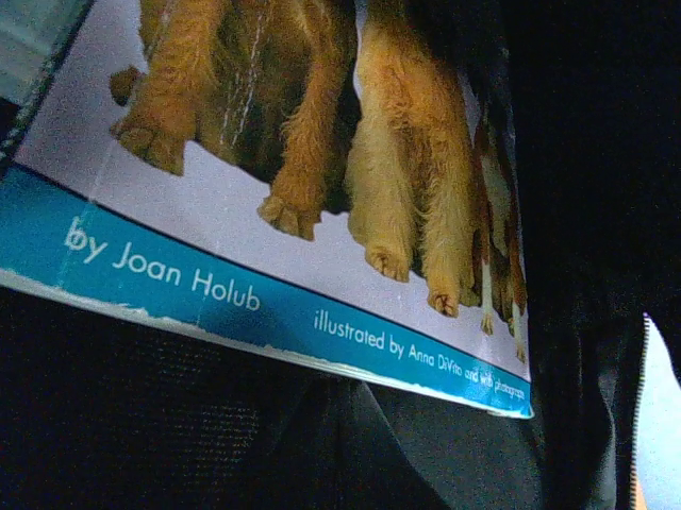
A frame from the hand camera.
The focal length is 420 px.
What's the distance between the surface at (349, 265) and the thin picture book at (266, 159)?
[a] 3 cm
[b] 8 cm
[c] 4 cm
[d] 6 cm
[a] 3 cm
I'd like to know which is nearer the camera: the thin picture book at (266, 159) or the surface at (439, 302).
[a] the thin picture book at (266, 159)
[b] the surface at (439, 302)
[a] the thin picture book at (266, 159)
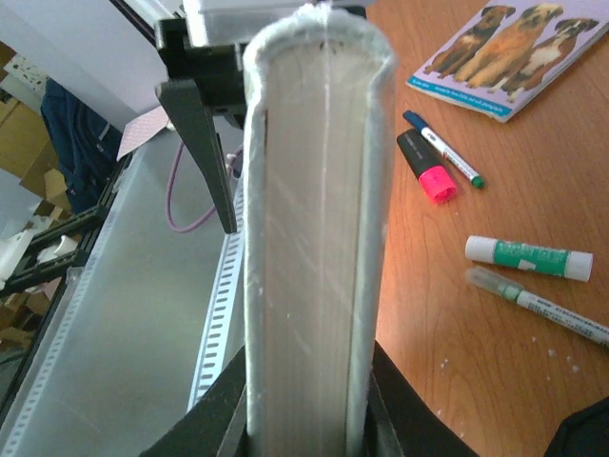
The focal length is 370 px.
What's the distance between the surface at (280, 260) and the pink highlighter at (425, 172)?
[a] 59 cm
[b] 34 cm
[b] 34 cm
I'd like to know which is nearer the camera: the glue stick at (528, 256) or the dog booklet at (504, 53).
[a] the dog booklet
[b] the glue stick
[b] the glue stick
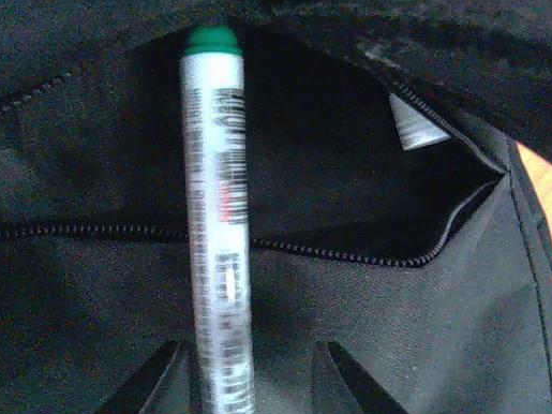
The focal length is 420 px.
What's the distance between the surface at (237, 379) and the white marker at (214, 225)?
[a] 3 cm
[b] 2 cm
[a] 3 cm
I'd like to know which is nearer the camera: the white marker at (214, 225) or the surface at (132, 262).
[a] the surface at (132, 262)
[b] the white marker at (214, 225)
[b] the white marker at (214, 225)
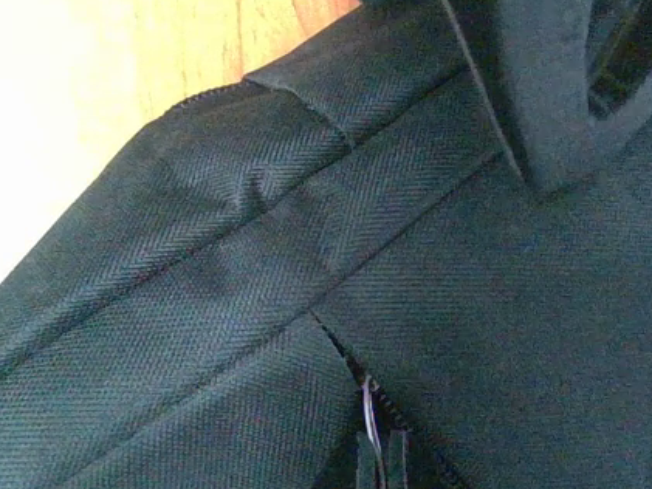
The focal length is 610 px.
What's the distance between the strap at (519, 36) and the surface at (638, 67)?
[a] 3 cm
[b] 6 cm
[a] 3 cm
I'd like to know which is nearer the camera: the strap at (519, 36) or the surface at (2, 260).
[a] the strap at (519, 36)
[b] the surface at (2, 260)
[a] the strap at (519, 36)
